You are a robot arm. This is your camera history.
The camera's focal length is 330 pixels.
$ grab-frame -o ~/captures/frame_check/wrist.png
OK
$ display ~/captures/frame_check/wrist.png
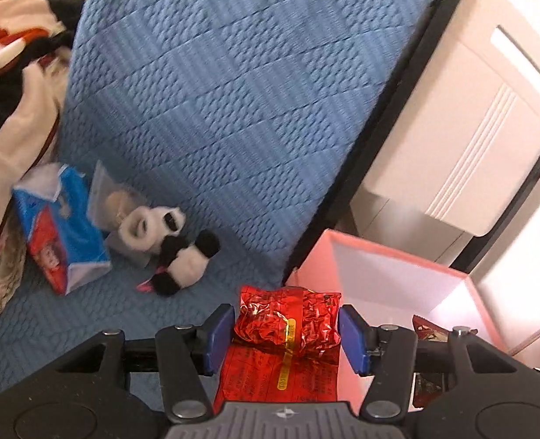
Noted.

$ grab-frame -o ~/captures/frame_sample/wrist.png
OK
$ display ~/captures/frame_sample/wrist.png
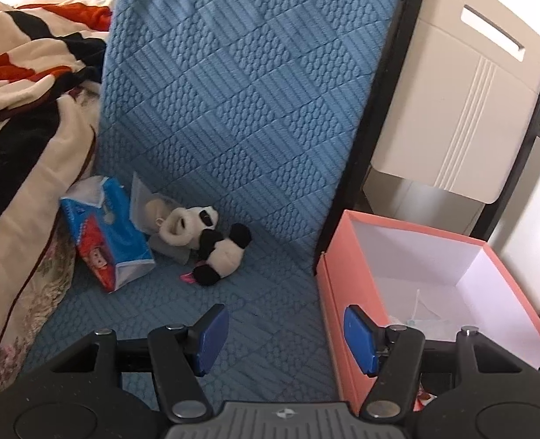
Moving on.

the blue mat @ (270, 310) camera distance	43.0 centimetres
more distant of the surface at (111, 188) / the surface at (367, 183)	the surface at (367, 183)
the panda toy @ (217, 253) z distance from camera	43.5 centimetres
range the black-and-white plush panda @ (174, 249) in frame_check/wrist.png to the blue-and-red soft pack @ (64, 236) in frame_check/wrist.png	13.8 centimetres
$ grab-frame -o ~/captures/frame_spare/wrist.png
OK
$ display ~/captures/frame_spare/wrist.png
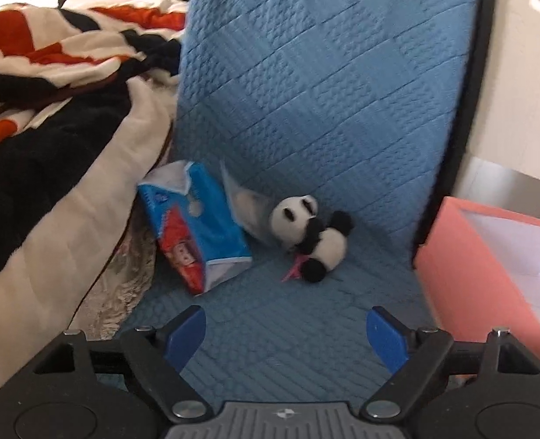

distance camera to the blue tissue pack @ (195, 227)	36.9 centimetres
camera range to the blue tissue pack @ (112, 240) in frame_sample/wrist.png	40.2 centimetres
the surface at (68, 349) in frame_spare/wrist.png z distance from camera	8.1 centimetres
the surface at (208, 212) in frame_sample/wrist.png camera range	44.1 centimetres
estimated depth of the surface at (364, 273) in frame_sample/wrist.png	36.4 centimetres
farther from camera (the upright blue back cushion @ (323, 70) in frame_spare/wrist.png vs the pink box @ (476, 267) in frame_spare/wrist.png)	the upright blue back cushion
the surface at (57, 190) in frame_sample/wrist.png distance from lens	33.3 centimetres
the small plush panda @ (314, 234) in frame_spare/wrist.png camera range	39.0 centimetres
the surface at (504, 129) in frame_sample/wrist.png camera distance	43.8 centimetres
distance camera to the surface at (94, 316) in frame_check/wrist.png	32.4 centimetres
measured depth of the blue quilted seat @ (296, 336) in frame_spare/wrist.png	31.8 centimetres
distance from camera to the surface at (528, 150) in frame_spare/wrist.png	38.4 centimetres
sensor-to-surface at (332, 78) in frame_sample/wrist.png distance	38.8 centimetres
